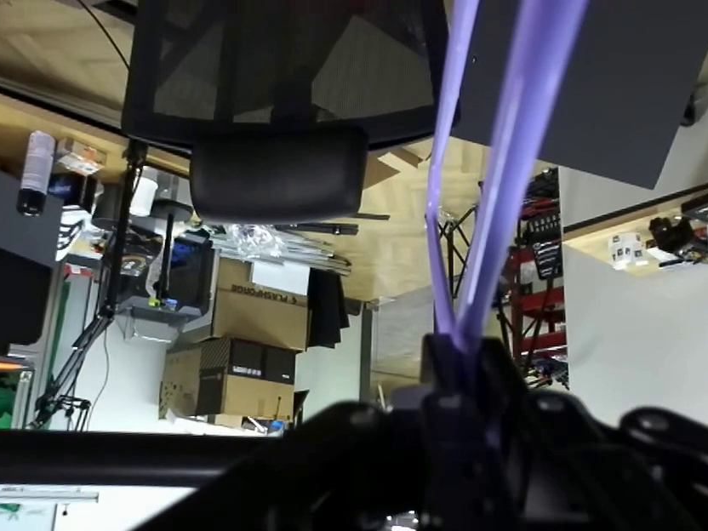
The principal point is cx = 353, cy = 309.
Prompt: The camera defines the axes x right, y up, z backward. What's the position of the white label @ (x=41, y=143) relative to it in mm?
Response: (-663, 354, -1329)

